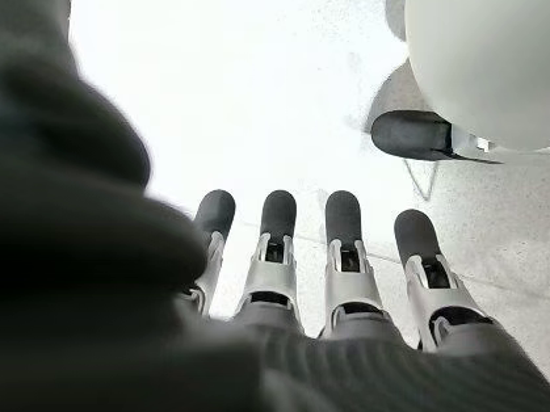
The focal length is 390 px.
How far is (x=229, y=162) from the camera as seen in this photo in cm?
60.3

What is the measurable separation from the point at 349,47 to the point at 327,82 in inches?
2.21

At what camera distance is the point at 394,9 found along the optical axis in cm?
54.8

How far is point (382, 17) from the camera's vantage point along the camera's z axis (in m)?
0.551

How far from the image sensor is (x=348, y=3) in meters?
0.562

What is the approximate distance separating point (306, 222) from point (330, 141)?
0.412ft

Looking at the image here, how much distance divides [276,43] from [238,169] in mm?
196

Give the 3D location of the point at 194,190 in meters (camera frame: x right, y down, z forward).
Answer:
(-0.126, -0.024, 0.614)

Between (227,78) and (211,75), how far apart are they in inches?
0.99

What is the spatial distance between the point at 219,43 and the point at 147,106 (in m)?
0.150

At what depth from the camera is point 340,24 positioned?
1.847ft

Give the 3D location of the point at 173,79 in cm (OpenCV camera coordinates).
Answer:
(-15.8, -19.8, 61.1)

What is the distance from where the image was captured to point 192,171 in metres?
0.613

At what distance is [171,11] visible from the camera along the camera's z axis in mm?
605

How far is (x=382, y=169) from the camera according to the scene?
0.562 meters

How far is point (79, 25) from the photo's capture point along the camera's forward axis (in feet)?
2.062

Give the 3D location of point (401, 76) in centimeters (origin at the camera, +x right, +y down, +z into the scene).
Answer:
(17.7, -18.2, 55.1)
